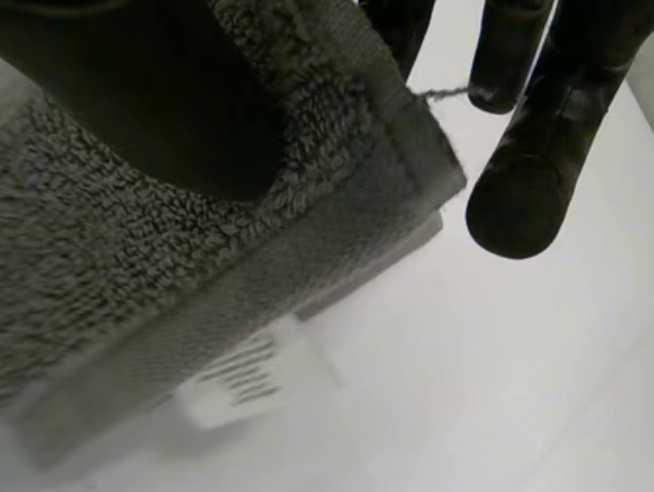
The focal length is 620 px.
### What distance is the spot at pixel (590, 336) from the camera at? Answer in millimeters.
The camera is 422 millimeters from the spot at pixel (590, 336).

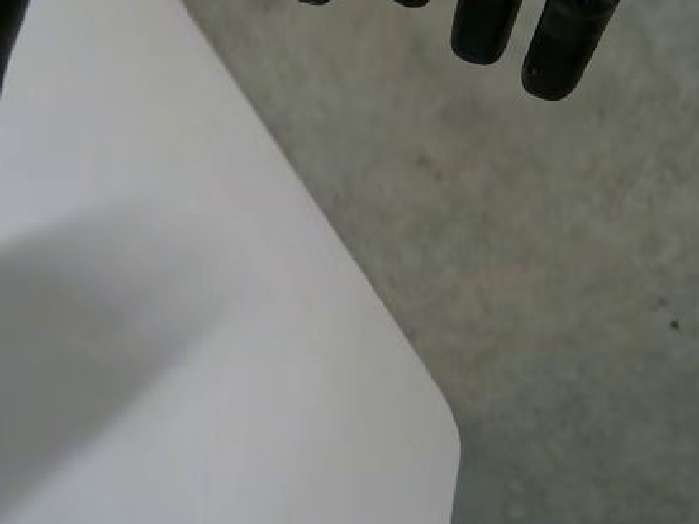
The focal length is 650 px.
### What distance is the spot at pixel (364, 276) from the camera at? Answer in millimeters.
The camera is 627 millimeters from the spot at pixel (364, 276).

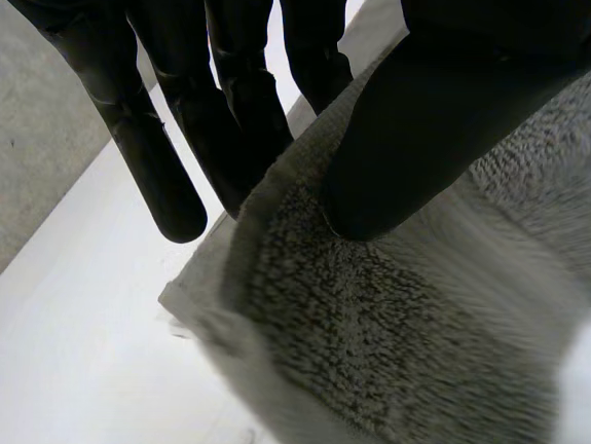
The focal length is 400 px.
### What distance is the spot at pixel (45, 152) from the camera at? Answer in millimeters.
The camera is 619 millimeters from the spot at pixel (45, 152).

